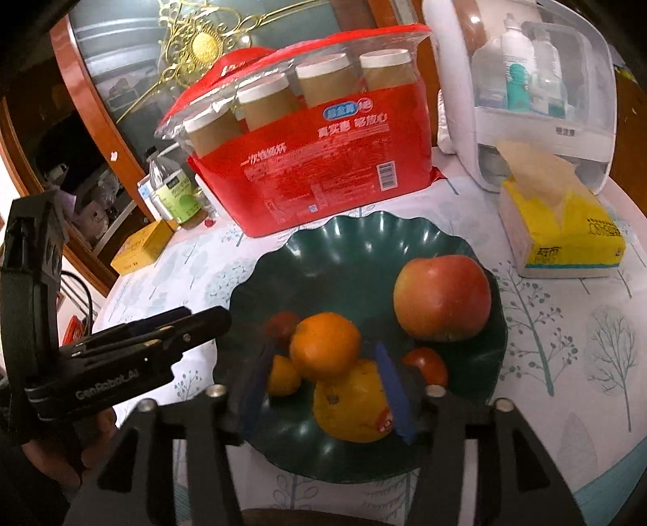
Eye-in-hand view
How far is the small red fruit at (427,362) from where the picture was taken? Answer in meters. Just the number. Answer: 0.136
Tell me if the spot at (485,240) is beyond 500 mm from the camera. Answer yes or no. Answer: No
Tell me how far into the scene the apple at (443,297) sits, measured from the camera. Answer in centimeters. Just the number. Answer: 13.1
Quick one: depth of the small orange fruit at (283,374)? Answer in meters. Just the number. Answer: 0.165
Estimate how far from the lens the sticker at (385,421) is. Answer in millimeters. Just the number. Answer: 110
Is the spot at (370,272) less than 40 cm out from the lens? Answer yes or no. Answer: Yes
